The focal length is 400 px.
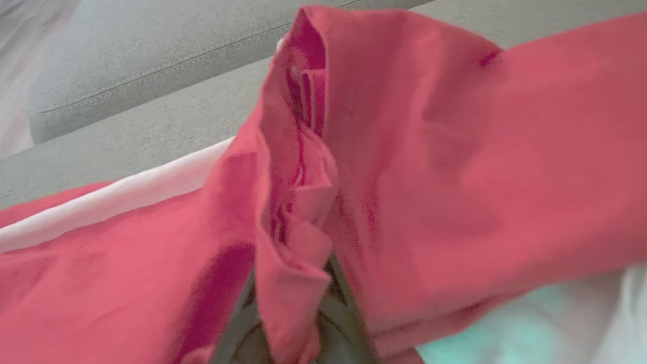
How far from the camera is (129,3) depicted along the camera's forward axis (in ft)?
1.748

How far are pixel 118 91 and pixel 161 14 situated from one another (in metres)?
0.114

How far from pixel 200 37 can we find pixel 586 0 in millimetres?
361

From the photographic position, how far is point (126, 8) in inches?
20.67

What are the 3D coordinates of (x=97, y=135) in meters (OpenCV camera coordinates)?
(-0.173, -0.036, 0.293)

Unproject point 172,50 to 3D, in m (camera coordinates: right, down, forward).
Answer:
(-0.173, -0.150, 0.452)

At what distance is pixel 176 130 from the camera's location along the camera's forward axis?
10.87 inches

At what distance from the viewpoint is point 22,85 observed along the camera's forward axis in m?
1.456

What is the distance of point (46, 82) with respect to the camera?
47.4 cm

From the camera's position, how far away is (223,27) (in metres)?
0.453

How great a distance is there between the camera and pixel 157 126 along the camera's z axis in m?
0.285

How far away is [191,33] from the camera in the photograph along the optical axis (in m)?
0.457

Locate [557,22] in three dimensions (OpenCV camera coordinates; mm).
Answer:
(151, -103, 275)

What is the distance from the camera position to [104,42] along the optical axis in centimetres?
48.3
